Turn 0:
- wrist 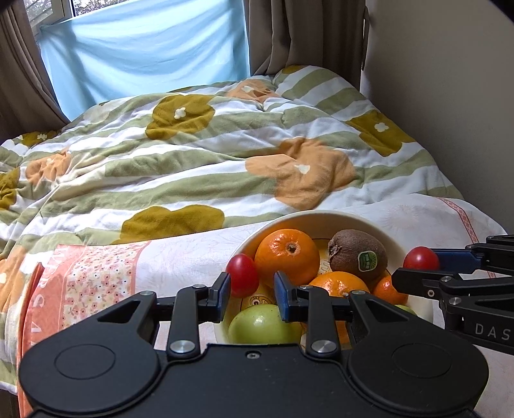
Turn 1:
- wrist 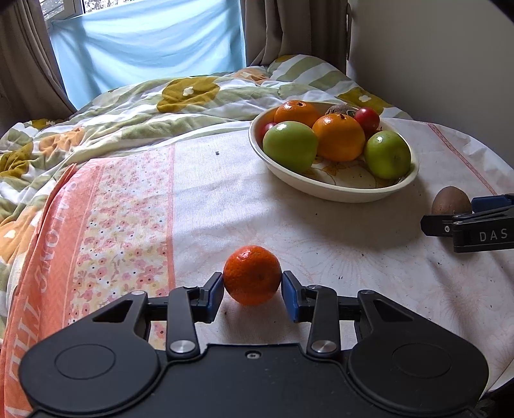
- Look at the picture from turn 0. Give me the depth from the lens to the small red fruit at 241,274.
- 197 millimeters
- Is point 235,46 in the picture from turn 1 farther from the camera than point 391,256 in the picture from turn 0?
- Yes
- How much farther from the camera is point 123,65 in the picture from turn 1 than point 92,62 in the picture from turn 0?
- 176 millimeters
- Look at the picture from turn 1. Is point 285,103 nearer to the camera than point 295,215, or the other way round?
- Point 295,215
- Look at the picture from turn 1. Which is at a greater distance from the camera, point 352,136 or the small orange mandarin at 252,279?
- Point 352,136
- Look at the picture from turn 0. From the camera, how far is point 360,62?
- 962 millimeters
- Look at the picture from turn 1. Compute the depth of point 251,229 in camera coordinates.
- 206 millimeters
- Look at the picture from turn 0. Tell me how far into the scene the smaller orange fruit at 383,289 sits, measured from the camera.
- 184 millimeters
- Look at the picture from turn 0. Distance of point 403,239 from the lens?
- 252 millimeters
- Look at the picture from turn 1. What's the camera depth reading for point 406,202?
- 220 millimeters
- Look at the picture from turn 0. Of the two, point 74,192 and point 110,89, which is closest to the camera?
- Point 74,192
